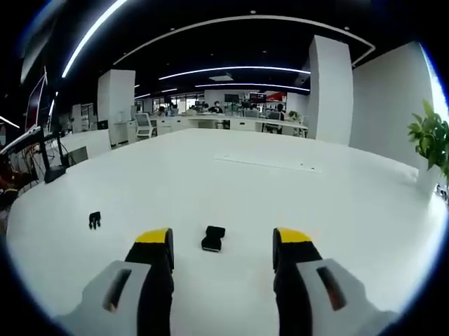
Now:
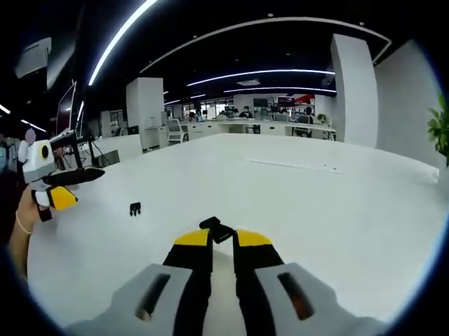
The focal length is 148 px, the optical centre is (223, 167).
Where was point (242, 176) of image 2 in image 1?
[214, 177]
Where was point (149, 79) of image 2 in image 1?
[121, 71]
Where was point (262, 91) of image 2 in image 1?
[233, 87]
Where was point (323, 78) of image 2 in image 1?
[298, 76]
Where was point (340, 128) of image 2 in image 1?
[312, 126]
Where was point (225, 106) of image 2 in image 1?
[195, 100]
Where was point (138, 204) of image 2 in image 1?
[98, 213]
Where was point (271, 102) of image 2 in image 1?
[243, 98]
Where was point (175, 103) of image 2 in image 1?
[145, 97]
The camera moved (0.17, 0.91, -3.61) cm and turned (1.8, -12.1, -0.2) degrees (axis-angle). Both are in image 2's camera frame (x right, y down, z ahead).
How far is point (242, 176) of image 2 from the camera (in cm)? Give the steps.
Same point in image 1: (214, 177)
Lens distortion: small
Corrected for the turn = (214, 177) rotated by (-1.8, 12.1, 0.2) degrees = (245, 182)
Shift in y = 182 - 176 = 6 px, too small to triangulate
Depth by eye: about 31.8 cm
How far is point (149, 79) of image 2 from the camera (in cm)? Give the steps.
Same point in image 1: (121, 71)
Lens distortion: too large to triangulate
Depth by eye: about 378.9 cm
